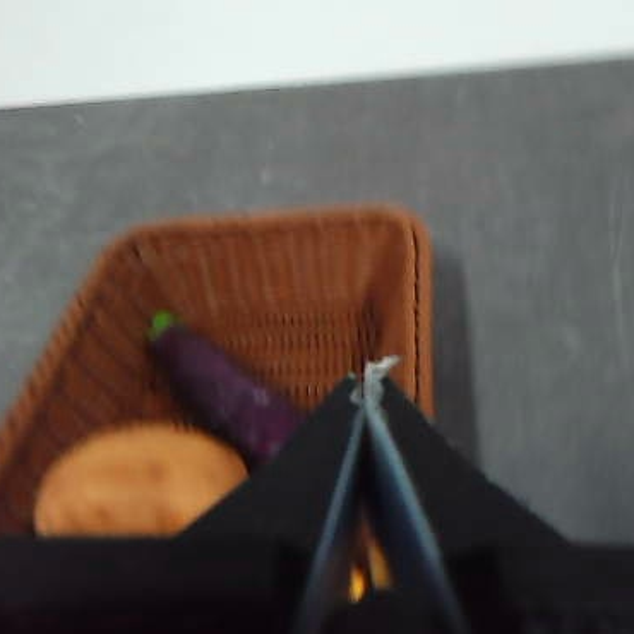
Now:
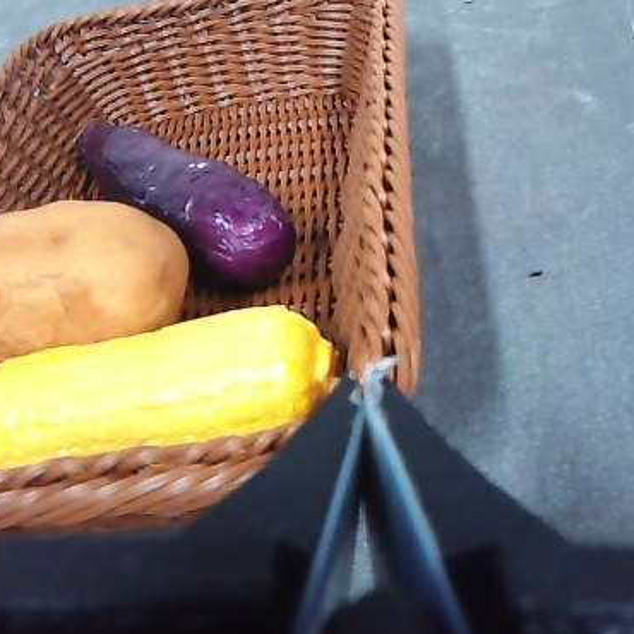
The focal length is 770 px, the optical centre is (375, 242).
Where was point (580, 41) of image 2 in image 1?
[570, 280]
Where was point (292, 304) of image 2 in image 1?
hidden
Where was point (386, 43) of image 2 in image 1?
[417, 299]
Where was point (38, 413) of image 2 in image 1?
hidden
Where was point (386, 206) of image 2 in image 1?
hidden
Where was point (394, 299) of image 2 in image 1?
hidden
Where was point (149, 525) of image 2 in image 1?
out of view
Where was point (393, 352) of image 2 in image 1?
hidden
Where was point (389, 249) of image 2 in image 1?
hidden
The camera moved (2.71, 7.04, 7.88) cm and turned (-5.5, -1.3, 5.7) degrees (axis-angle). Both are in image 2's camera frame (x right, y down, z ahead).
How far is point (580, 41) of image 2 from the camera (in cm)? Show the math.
Match in image 1: (570, 280)
Lens distortion: small
Corrected for the turn = (570, 280) rotated by (5.5, 1.3, -5.7) degrees = (588, 186)
Disparity in y = 186 - 41 = 145 px
Pixels from centre = 186 - 242 = -56 px
Depth = (focal length · move down - pixels from centre · move ahead) / disparity = (770 · 7.04 - (-56) · 7.88) / 145 = (5420.8 - (-441.28)) / 145 = 5862.08 / 145 = 40.4 cm
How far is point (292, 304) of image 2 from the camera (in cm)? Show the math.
Match in image 1: hidden, so can't triangulate
Depth by eye ≈ 29.0 cm
